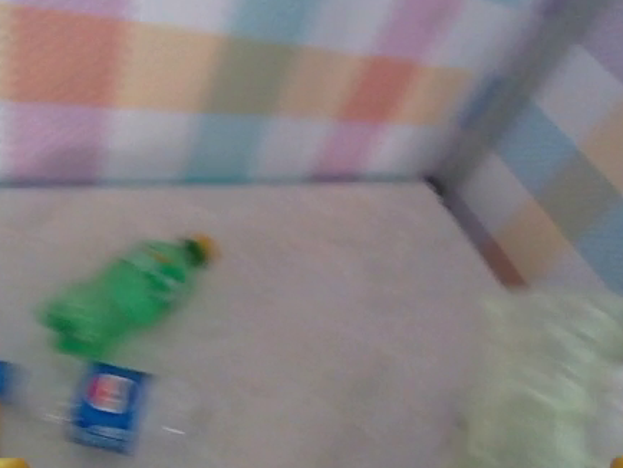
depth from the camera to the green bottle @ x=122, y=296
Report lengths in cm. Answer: approximately 42.7 cm
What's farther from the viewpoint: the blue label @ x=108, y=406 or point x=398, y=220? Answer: point x=398, y=220
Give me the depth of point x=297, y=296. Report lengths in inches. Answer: approximately 22.7 in
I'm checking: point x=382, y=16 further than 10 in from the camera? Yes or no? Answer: yes
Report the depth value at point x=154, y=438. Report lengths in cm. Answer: approximately 41.6 cm
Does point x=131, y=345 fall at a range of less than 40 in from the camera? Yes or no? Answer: yes
